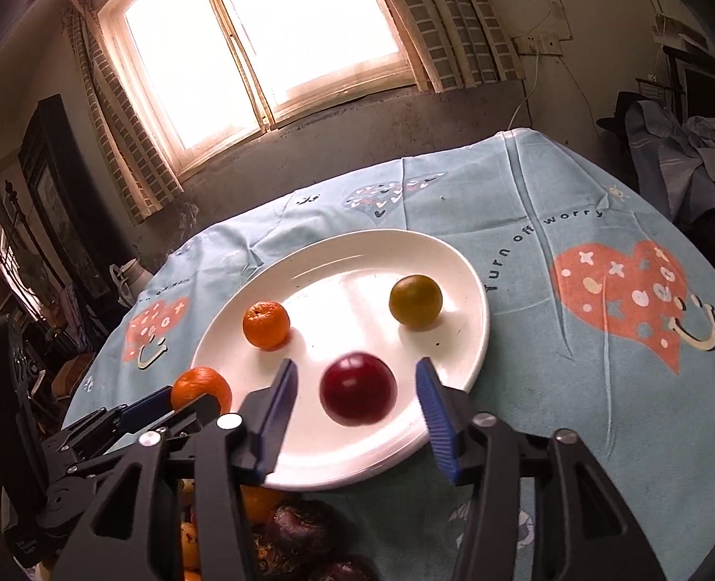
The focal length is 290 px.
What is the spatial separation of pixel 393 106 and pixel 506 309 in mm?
891

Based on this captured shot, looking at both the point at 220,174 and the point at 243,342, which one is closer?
the point at 243,342

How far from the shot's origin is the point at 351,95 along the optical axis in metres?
0.805

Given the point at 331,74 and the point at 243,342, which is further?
the point at 331,74

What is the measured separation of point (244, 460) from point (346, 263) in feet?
0.823

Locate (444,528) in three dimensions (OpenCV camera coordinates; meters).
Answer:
(0.046, 0.125, 0.109)

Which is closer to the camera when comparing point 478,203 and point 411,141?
point 478,203

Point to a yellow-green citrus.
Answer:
(416, 300)

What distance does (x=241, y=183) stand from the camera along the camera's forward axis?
1.035 meters

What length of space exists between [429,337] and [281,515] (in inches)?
6.11

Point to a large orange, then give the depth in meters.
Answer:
(200, 385), 0.155 meters

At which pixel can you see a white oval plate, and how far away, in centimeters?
(471,314), 18.7 centimeters

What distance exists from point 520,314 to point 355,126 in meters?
0.914

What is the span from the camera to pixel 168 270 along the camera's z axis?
551mm

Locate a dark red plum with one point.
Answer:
[358,388]

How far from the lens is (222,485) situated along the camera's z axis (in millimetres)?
49

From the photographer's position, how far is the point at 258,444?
0.229 feet

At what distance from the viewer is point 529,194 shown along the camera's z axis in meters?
0.281

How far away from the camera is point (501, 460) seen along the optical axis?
2.16 inches

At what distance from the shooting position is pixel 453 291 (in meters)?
0.217

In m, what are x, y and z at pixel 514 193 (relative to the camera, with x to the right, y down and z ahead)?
(0.184, -0.114, 0.292)
